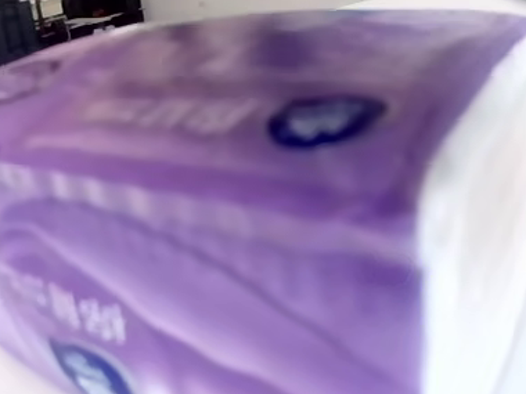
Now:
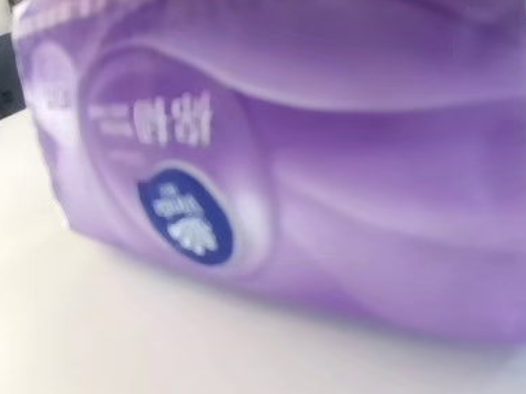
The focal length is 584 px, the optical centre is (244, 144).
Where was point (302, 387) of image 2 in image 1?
out of view
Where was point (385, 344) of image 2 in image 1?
out of view
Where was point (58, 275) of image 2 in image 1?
out of view
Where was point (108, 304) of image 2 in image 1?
out of view
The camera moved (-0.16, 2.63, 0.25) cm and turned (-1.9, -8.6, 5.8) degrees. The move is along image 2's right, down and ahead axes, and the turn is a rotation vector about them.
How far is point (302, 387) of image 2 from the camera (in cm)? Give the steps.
Same point in image 1: out of view, so can't triangulate
Depth by eye ≈ 7.4 cm
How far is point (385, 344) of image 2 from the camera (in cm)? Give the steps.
Same point in image 1: out of view, so can't triangulate
Depth by eye ≈ 7.7 cm
